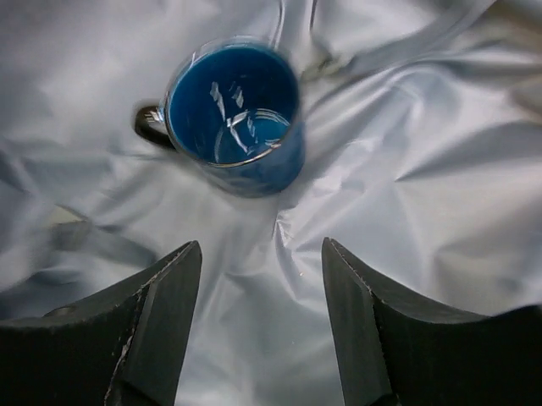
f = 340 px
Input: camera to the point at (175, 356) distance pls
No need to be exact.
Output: 11 centimetres
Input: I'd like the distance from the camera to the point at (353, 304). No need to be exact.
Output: 9 centimetres
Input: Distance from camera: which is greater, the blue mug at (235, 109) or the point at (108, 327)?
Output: The blue mug at (235, 109)
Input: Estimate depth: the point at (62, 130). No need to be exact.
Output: 29 centimetres
